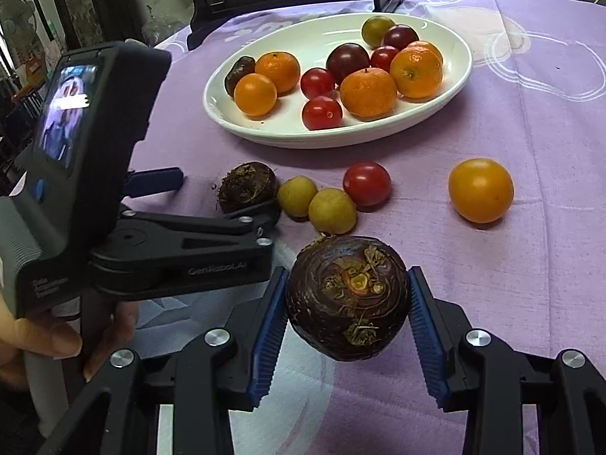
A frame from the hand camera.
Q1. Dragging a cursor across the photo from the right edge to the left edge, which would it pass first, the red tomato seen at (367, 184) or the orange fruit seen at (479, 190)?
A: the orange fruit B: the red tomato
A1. A: the orange fruit

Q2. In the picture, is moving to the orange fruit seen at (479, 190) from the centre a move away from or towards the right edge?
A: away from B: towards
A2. B: towards

